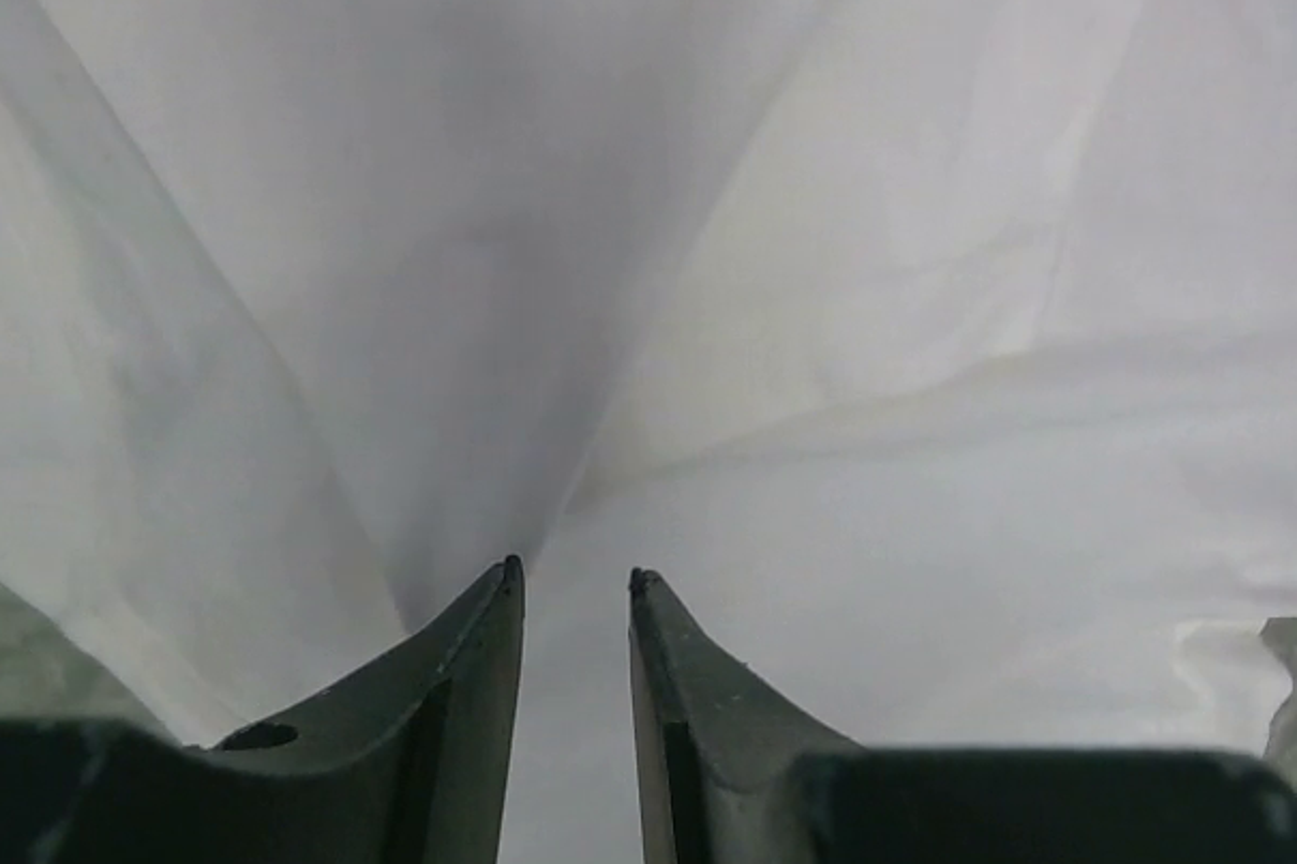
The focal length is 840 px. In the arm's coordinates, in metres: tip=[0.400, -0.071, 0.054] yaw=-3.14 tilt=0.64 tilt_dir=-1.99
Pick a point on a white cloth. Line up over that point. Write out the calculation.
White cloth: at (307, 256)
Spot straight below the gripper: (531, 515)
Gap right in the image: about -0.042 m
Gap up in the image: about 0.055 m
Image right, in the arm's axes = (cos(yaw), sin(yaw)) = (cos(-3.14), sin(-3.14)) = (-1.000, -0.002)
Image up, in the arm's axes = (-sin(yaw), cos(yaw)) = (0.002, -1.000)
Move = gap right * image right + gap up * image up = -0.042 * (-1.000, -0.002) + 0.055 * (0.002, -1.000) = (0.042, -0.055) m
New position = tip + move = (0.400, -0.071) + (0.042, -0.055) = (0.442, -0.126) m
Distance to move = sqrt(0.042^2 + (-0.055)^2) = 0.069 m
Lined up before moving (within 0.02 m)? 0.069 >= 0.02, so no
